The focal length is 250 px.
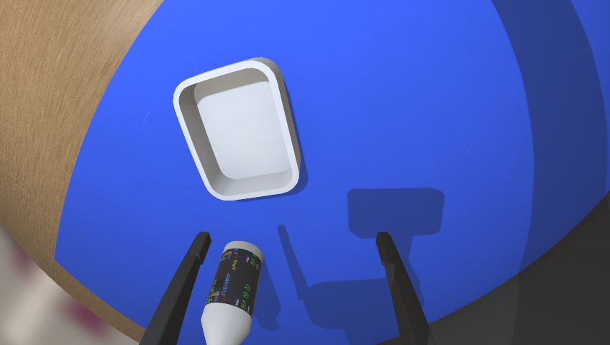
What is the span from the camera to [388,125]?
25.6 centimetres

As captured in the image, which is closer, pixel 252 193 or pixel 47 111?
pixel 252 193

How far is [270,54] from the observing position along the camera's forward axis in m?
0.22

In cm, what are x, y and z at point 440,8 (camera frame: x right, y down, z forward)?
(13.4, -16.2, 18.9)

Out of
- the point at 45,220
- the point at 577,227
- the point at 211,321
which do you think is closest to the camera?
the point at 211,321

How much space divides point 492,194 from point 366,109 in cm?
23.5

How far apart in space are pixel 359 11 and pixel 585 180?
54.3 centimetres

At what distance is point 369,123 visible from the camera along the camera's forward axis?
25.5cm

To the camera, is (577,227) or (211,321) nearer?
(211,321)

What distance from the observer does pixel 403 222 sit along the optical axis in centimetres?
32.2

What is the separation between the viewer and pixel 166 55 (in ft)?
0.72

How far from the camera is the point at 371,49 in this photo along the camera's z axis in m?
0.22

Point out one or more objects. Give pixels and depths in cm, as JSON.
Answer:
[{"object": "bottle", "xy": [232, 295], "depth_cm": 26.7}, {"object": "tray", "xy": [240, 129], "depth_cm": 25.9}]

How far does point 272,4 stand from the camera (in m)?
0.20

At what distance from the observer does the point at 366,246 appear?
345 millimetres

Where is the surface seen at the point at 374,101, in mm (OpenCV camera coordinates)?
(70, -72, 243)

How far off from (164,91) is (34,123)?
76.75 inches

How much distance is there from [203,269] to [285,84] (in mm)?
332
